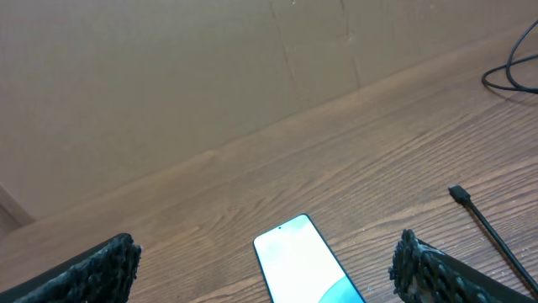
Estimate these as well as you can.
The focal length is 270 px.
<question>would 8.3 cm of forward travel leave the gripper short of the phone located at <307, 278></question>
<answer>yes</answer>
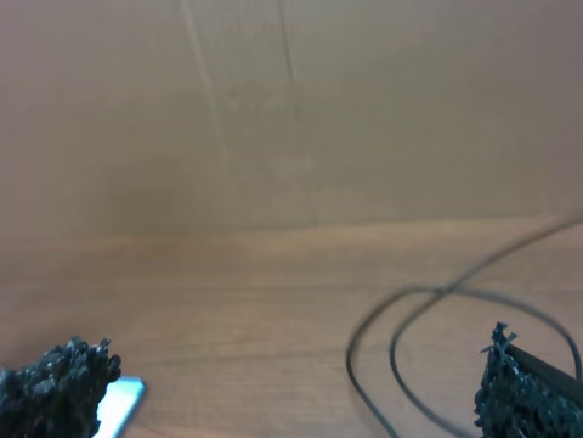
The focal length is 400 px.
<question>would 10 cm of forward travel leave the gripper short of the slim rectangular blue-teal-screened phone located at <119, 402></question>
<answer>yes</answer>
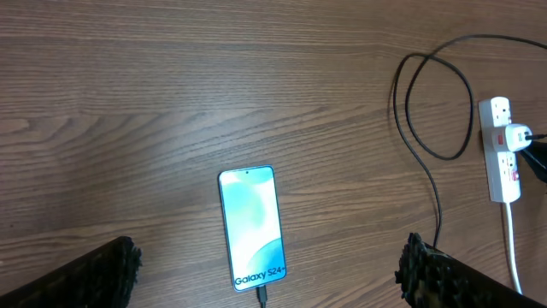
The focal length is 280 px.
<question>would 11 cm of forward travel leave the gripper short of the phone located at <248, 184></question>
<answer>yes</answer>
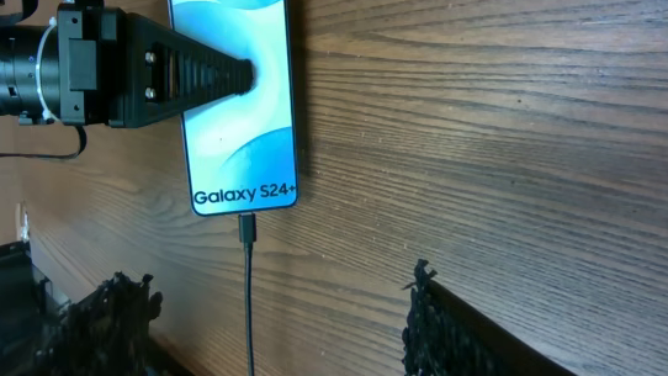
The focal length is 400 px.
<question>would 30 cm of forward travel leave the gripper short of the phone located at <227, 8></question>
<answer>no</answer>
